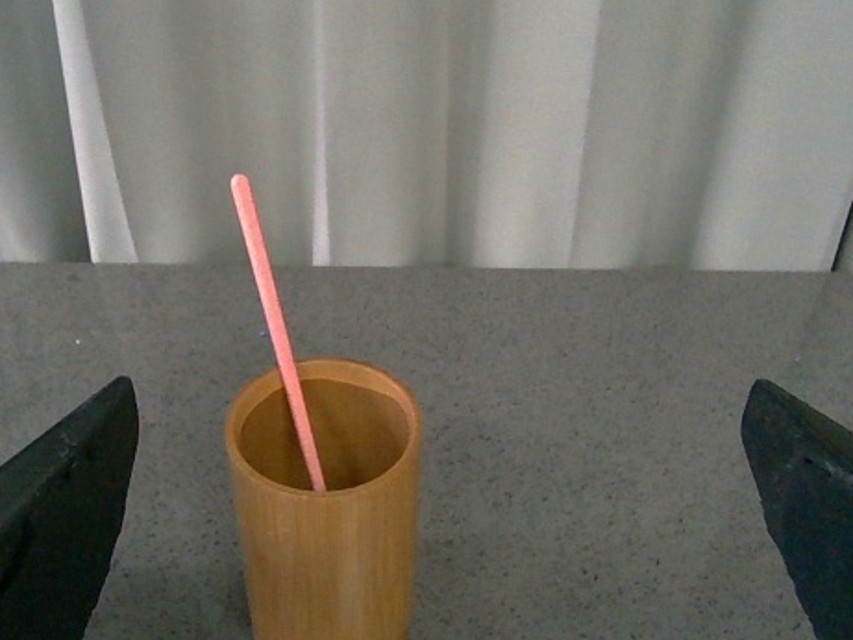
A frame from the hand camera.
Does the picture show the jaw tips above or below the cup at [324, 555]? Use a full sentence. The jaw tips appear above the cup at [324, 555] in the picture.
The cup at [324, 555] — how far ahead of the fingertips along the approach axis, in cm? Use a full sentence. The remaining forward travel before the fingers are even with the cup at [324, 555] is 11.1 centimeters.
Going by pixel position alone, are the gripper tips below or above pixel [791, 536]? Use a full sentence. In the image, the gripper tips are above pixel [791, 536].
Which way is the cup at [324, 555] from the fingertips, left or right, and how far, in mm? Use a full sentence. Seen from the wrist camera, the cup at [324, 555] is offset from the fingertips by 24 millimeters to the left.
